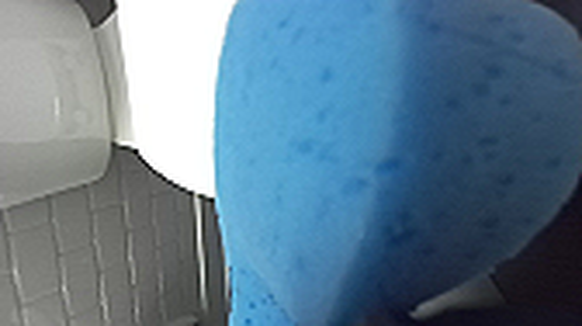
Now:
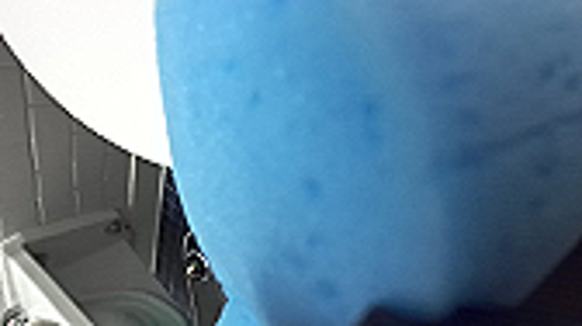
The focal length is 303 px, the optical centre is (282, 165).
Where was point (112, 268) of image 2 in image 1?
out of view
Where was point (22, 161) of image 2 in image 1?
[124, 278]
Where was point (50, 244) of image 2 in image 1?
out of view
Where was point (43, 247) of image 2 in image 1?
out of view
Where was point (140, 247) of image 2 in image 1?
out of view
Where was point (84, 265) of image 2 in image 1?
out of view
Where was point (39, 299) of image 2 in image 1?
out of view
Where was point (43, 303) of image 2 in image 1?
out of view
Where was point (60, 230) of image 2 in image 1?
out of view
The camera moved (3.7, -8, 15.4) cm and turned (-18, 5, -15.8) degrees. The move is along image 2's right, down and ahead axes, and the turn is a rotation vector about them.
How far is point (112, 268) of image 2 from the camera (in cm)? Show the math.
In image 1: out of view, so can't triangulate
Depth ≈ 90.0 cm
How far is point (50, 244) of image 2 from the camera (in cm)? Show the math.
In image 1: out of view, so can't triangulate
Depth ≈ 77.4 cm
